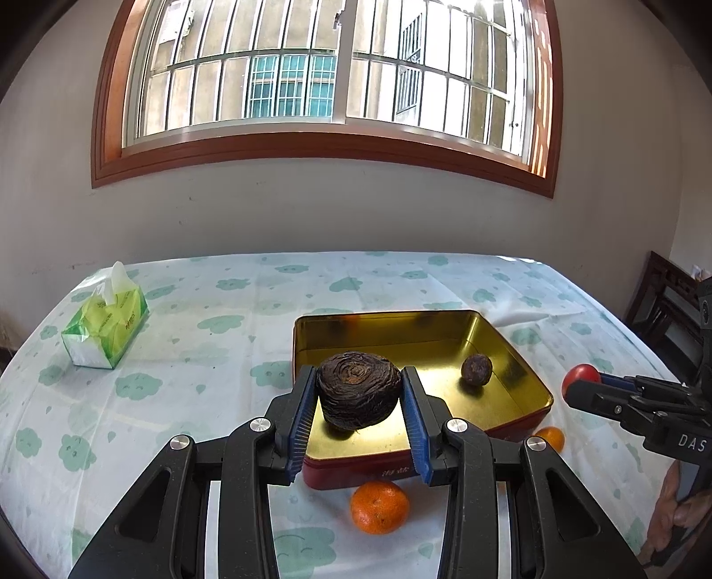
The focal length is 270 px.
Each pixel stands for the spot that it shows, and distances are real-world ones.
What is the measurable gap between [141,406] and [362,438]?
0.23 metres

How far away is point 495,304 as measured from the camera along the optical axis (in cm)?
47.0

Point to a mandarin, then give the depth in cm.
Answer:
(379, 506), 14.1 cm

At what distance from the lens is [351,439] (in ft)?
0.73

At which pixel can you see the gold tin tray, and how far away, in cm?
(507, 373), 28.0 cm

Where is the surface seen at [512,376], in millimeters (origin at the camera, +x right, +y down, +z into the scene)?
(178, 86, 270)

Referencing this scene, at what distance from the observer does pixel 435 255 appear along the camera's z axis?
0.66m

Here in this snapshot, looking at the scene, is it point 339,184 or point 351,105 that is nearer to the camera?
point 339,184

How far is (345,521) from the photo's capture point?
153 millimetres

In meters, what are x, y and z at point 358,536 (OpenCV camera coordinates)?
(0.000, 0.168, 0.143)

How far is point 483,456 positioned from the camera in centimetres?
6.3

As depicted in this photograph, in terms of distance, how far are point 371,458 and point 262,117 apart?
860 mm

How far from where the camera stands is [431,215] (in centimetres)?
74.0

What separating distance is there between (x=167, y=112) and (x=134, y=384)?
3.012ft

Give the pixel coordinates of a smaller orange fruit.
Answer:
(550, 438)

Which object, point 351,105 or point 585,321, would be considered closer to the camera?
point 585,321

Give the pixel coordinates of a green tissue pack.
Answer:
(106, 328)

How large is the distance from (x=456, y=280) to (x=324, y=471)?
1.591 feet

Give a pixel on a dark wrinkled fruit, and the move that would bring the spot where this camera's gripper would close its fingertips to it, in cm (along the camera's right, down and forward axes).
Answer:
[358,395], offset (0.1, 0.3, -2.5)

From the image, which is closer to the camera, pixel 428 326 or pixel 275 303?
pixel 428 326

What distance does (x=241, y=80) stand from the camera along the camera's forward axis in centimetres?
61.7

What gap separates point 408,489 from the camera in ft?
0.59
